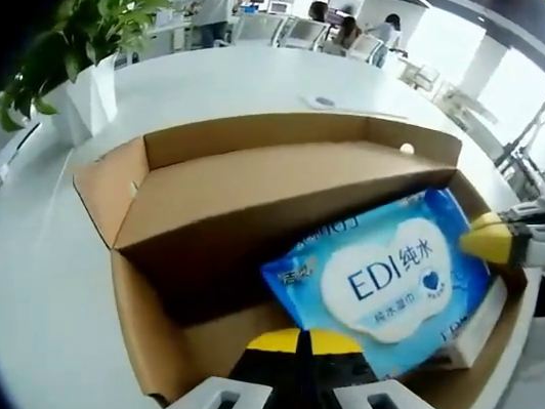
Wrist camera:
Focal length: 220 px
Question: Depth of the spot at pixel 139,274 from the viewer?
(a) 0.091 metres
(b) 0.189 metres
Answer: a

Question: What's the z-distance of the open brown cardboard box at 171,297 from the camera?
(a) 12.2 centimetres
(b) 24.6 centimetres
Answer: a

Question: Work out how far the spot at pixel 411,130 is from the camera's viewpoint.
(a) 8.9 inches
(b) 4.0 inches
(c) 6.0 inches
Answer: a

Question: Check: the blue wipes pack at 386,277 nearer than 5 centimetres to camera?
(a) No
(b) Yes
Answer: a

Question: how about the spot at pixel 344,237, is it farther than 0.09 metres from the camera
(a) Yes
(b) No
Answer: a

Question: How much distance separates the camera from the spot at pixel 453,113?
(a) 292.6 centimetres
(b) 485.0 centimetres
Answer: a

